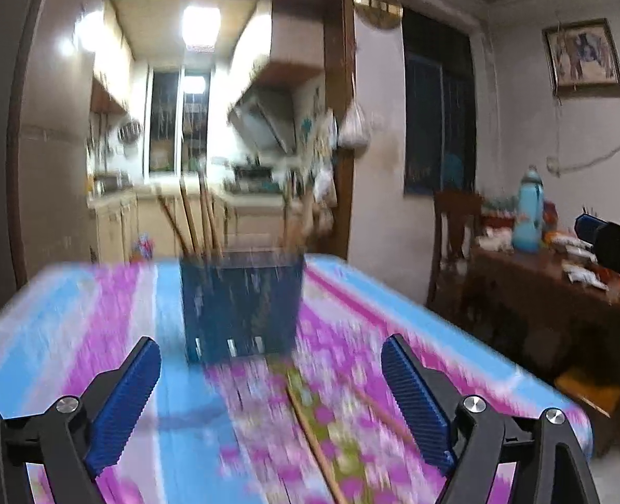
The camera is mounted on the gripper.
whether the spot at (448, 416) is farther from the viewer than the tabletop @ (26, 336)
nope
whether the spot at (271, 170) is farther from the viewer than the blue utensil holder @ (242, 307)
yep
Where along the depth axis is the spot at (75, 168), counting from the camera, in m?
That's 0.946 m.
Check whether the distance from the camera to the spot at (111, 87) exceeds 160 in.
nope
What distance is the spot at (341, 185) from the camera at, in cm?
The spot at (341, 185) sits about 169.8 cm away.
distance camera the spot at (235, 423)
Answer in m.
Estimated at 0.272 m.
